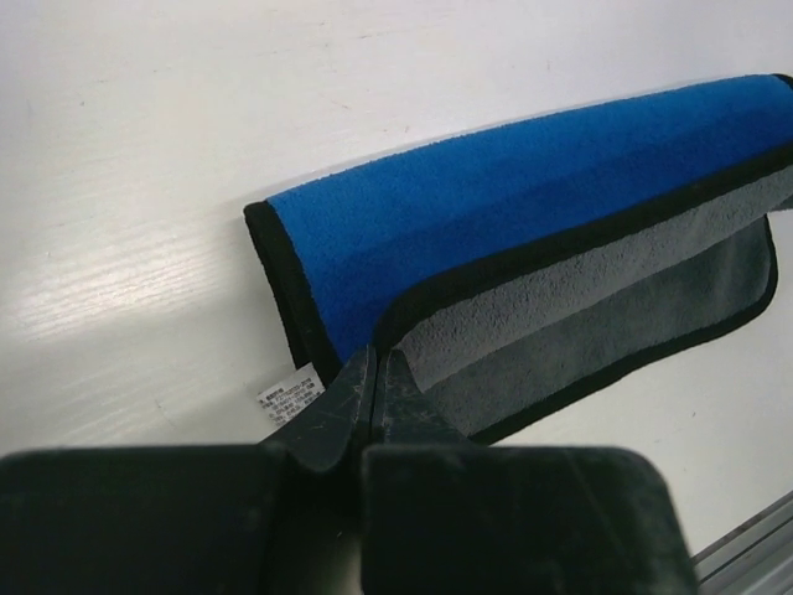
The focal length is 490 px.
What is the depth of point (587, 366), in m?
0.249
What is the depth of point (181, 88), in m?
0.190
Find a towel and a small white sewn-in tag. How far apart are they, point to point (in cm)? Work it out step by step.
Towel: pixel (538, 257), depth ≈ 18.7 cm
Small white sewn-in tag: pixel (285, 399), depth ≈ 20.3 cm
Offset in the image plane ≈ 11.7 cm
Depth offset = 20.3 - 18.7 = 1.6 cm
Distance = sqrt(offset in the image plane^2 + depth offset^2) = sqrt(11.7^2 + 1.6^2) = 11.8 cm
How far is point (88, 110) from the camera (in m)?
0.179
